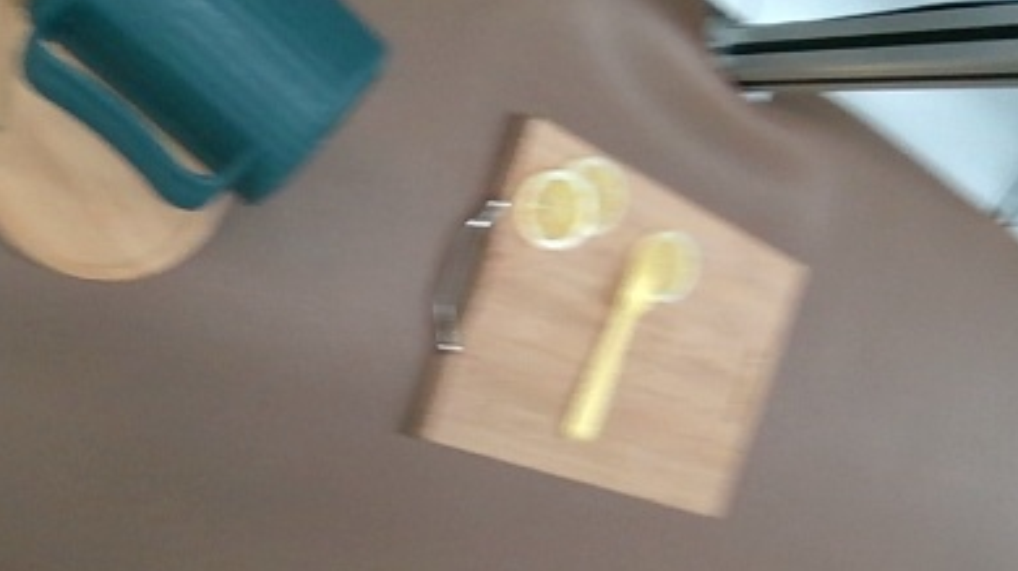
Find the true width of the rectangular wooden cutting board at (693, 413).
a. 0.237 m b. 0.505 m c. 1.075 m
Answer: a
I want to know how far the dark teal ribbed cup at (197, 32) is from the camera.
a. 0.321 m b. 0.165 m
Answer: a
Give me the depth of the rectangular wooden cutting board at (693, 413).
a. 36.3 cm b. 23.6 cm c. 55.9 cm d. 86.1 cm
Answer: d
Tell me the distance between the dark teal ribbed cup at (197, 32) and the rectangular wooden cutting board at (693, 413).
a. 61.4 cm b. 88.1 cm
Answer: a
